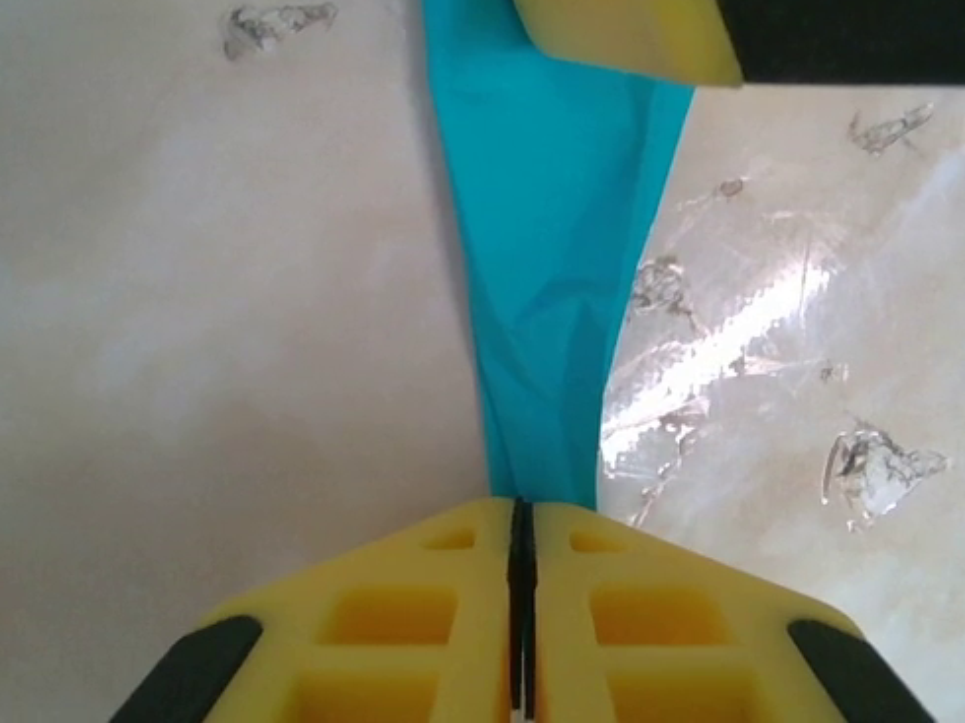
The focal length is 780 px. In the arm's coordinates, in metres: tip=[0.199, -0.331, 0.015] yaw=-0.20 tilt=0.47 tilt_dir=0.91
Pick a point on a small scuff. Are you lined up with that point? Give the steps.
Small scuff: at (871, 471)
Spot straight below the gripper: (519, 529)
Error right in the image ~ 0.049 m
Error up in the image ~ 0.005 m
Image right, in the arm's axes = (cos(yaw), sin(yaw)) = (cos(-0.20), sin(-0.20)) = (0.980, -0.199)
Image up, in the arm's axes = (-sin(yaw), cos(yaw)) = (0.199, 0.980)
Move = error right * image right + error up * image up = 0.049 * (0.980, -0.199) + 0.005 * (0.199, 0.980) = (0.049, -0.005) m
Goal = tip + move = (0.199, -0.331) + (0.049, -0.005) = (0.248, -0.336) m
Length of the move = sqrt(0.049**2 + (-0.005)**2) = 0.049 m
Lined up (within 0.02 m)? 0.049 >= 0.02, so no
